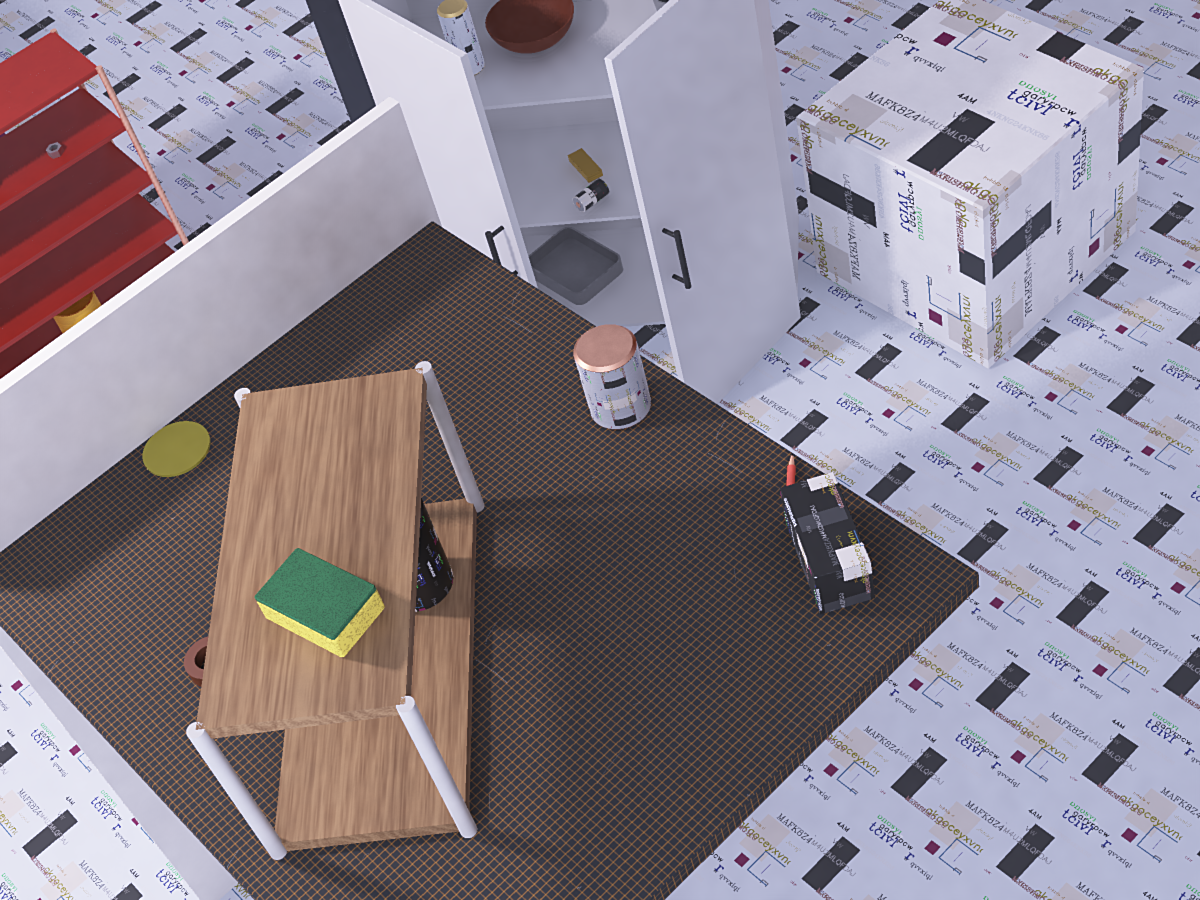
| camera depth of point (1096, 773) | 2.70 metres |
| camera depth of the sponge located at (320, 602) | 1.70 metres |
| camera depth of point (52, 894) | 2.91 metres |
